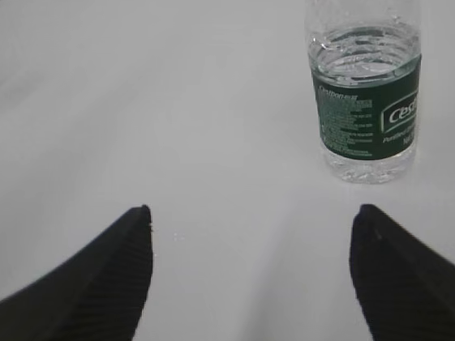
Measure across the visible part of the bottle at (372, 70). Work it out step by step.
Real span ≈ 5.7 cm
Edges: (311, 70), (419, 70)
Span in the image = 419 - 311 = 108 px
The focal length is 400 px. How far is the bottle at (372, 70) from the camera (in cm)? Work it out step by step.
Depth = focal length × real span / span in the image = 400 × 5.7 / 108 = 21.1 cm
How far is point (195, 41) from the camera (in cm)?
46.8
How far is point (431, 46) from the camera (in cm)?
35.5
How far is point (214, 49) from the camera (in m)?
0.444
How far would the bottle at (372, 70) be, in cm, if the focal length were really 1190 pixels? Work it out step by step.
Depth = focal length × real span / span in the image = 1190 × 5.7 / 108 = 62.8 cm
